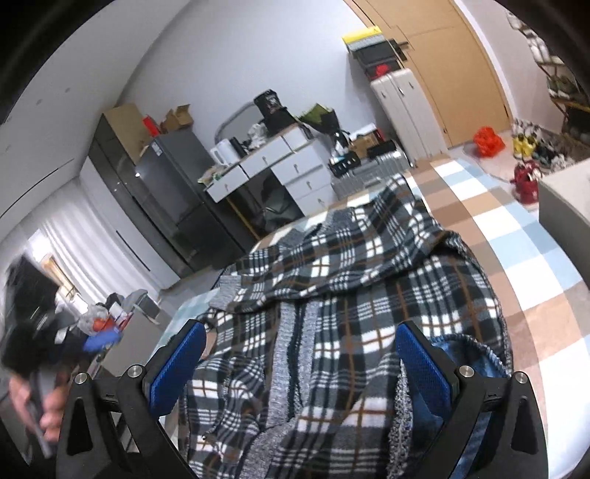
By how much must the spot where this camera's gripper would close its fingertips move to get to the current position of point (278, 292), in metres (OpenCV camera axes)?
(-0.034, 0.018, 0.198)

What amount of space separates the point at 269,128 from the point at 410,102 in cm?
91.9

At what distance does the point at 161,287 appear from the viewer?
272.4 centimetres

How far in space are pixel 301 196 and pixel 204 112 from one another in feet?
4.234

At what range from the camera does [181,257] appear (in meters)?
2.340

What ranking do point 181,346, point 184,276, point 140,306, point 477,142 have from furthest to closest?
1. point 184,276
2. point 140,306
3. point 477,142
4. point 181,346

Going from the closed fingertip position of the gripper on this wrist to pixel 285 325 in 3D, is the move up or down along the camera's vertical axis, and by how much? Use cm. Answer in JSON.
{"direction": "down", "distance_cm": 5.6}

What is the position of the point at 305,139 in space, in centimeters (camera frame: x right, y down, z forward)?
(3.5, -75.4, 135.5)

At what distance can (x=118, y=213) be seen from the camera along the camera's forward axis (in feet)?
6.953

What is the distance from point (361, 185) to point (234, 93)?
4.563 ft

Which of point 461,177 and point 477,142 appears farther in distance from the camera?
point 477,142

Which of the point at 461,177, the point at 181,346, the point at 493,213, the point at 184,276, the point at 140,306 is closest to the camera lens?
the point at 181,346

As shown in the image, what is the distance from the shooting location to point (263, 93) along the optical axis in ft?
3.819

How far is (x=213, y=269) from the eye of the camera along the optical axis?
225.2cm

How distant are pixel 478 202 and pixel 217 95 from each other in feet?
6.854

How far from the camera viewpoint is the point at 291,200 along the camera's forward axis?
1694 mm

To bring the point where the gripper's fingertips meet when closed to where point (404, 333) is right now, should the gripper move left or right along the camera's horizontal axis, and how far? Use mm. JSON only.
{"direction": "right", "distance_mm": 48}

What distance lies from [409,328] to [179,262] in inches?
108.80

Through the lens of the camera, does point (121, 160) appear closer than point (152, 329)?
No

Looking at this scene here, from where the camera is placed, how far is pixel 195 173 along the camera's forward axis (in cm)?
167.9

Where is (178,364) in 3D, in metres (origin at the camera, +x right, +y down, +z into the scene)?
(-0.049, 0.044, 0.073)

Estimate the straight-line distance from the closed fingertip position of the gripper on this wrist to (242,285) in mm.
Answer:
326

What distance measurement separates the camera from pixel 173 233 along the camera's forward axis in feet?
7.025

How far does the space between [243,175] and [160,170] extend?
81.0 cm

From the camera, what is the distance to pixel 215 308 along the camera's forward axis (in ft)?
1.347

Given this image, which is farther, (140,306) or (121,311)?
(140,306)

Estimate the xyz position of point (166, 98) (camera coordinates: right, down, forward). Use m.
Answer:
(-1.365, -1.586, 1.590)
